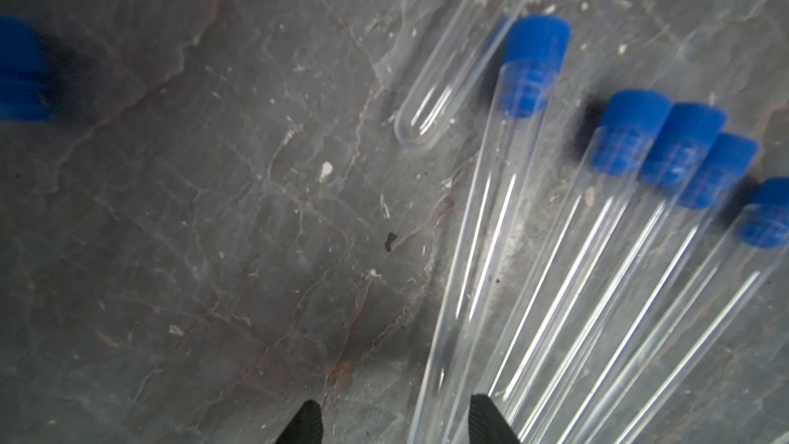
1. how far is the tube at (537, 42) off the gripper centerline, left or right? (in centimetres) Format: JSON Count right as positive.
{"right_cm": 3.7}
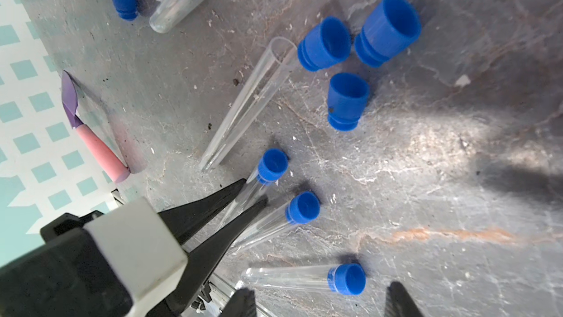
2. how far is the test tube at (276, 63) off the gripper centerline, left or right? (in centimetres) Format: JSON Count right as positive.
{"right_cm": -2.2}
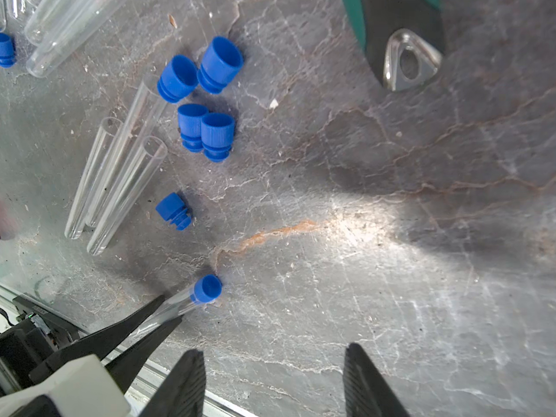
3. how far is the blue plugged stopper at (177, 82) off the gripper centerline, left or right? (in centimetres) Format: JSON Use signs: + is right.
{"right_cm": -4.5}
